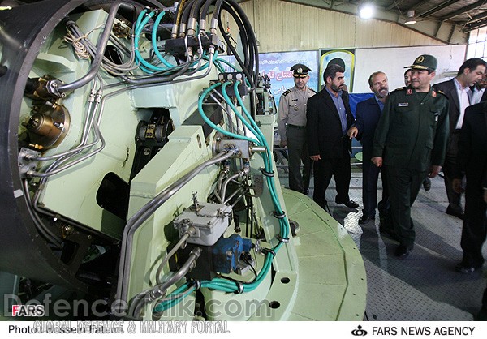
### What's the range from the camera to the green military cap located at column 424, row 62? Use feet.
Roughly 8.4 feet.

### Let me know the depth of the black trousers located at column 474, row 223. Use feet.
8.1 feet from the camera.

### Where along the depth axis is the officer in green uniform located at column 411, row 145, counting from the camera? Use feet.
The depth is 8.7 feet.

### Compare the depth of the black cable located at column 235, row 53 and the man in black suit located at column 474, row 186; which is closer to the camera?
That would be the black cable.

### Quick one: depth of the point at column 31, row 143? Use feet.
It's 4.5 feet away.

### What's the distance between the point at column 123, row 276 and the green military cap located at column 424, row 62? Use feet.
They're about 9.2 feet apart.

